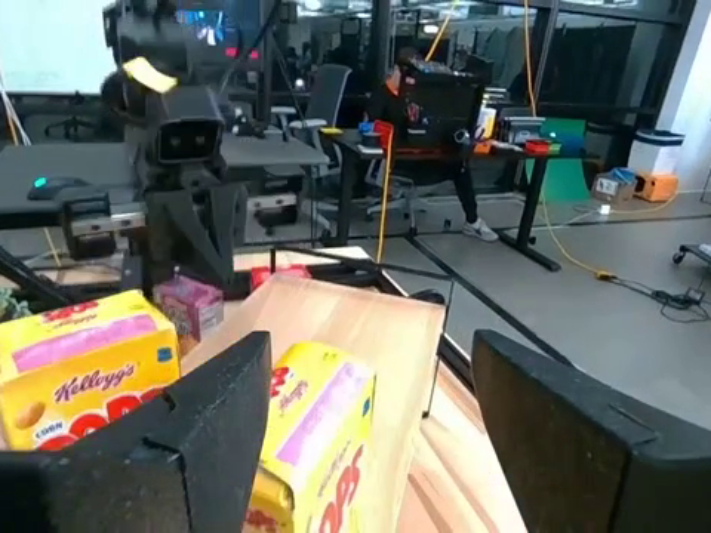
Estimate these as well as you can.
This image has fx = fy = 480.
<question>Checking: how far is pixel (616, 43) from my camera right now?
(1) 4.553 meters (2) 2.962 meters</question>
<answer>(1) 4.553 meters</answer>
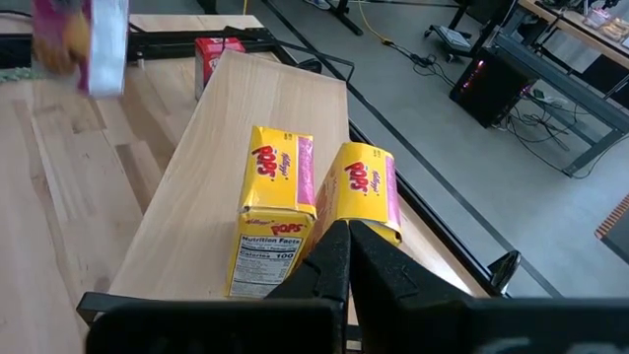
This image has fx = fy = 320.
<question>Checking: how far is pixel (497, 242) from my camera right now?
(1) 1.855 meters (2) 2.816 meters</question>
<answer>(1) 1.855 meters</answer>
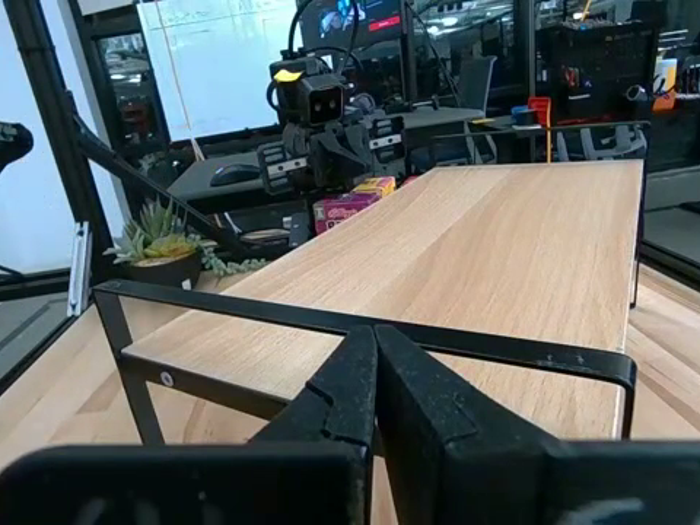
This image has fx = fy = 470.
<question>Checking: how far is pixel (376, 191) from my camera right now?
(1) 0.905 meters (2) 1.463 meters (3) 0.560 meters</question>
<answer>(3) 0.560 meters</answer>
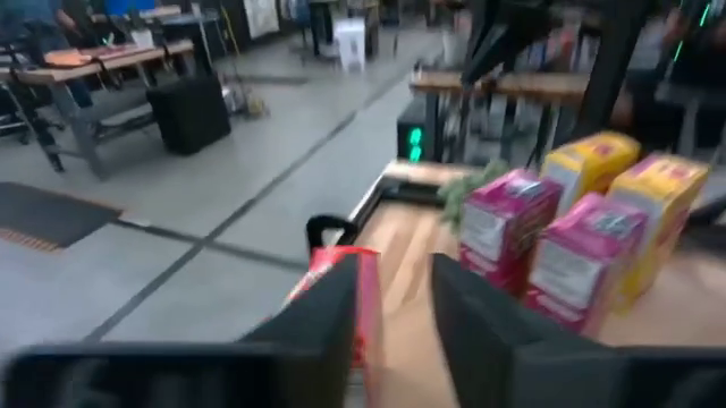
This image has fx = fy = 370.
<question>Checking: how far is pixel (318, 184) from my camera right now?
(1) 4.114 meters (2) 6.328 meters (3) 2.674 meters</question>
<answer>(3) 2.674 meters</answer>
